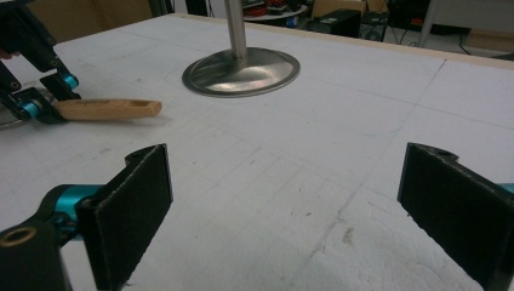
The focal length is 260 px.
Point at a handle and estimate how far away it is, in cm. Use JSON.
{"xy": [104, 109], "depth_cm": 24.7}
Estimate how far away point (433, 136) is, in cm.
20.8
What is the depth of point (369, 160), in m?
0.19
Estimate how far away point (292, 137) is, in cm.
21.9
